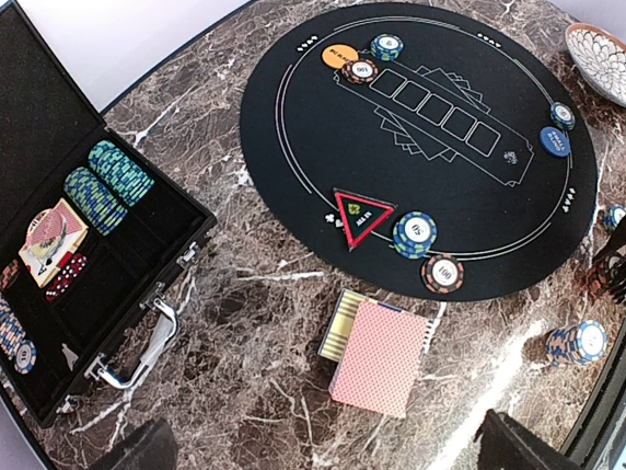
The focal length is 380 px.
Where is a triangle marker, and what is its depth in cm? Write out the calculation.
Pixel: (363, 214)
Edges: (342, 219), (395, 204)
Size in the image = sqrt((395 - 342)**2 + (219 - 204)**2) = 55 px
Physical size ~ 5.8 cm
Distance = focal length * physical size / size in the image = 380 * 5.8 / 55 = 40.1 cm
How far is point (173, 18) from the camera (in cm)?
46.3
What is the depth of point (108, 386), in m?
0.329
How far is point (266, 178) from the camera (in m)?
0.406
